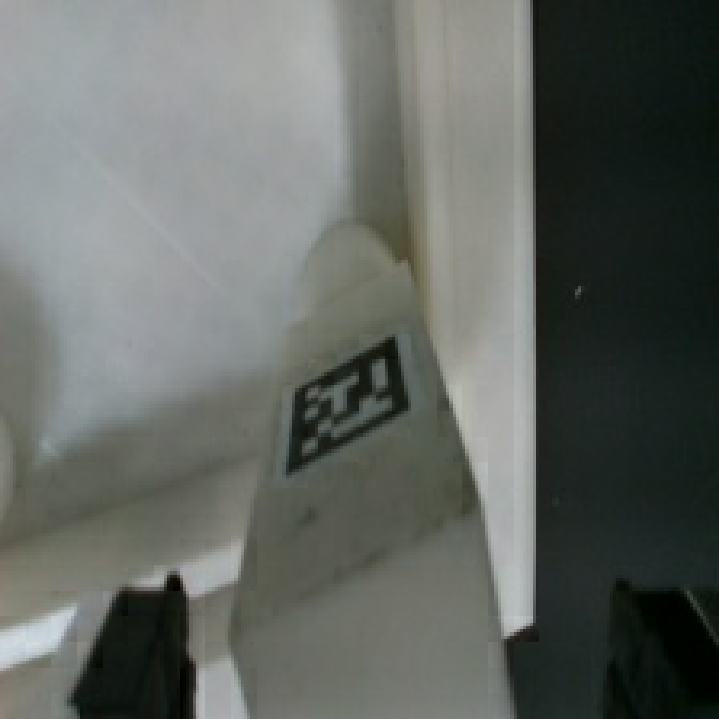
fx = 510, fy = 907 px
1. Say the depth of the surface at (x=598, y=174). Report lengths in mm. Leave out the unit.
157
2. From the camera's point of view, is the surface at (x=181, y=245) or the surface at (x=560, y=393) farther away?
surface at (x=560, y=393)
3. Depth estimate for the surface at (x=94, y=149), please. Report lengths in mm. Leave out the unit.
132
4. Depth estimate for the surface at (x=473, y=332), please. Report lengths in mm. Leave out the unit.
128
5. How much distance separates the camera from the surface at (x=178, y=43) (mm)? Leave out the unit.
129
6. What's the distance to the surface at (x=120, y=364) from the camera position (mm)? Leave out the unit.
145
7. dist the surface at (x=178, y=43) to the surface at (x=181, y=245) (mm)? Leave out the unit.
30
